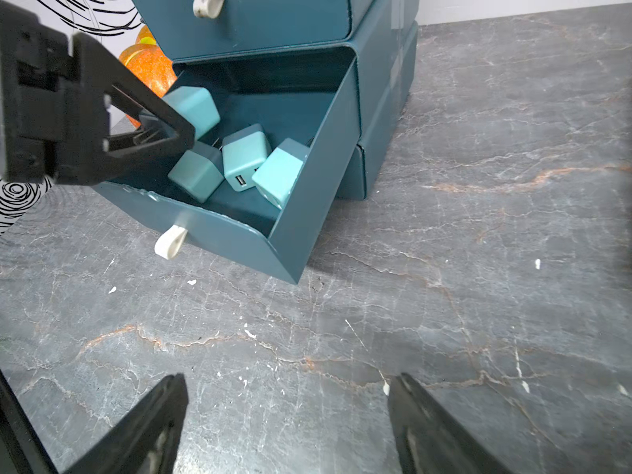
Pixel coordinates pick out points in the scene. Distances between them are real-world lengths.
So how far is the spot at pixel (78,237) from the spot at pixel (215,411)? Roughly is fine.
36 cm

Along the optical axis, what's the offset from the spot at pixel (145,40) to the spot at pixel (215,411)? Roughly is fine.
-18 cm

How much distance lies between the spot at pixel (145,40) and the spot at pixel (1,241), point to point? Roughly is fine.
43 cm

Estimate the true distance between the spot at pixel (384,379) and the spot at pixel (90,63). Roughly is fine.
26 cm

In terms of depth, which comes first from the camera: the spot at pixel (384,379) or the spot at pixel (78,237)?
the spot at pixel (384,379)

